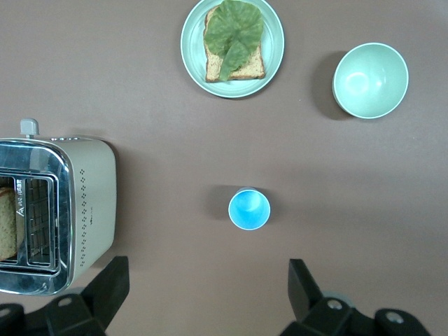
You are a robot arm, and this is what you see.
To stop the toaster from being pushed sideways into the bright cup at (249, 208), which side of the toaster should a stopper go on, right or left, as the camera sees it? right
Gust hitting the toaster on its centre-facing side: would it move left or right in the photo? left
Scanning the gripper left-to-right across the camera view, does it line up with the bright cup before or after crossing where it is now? after
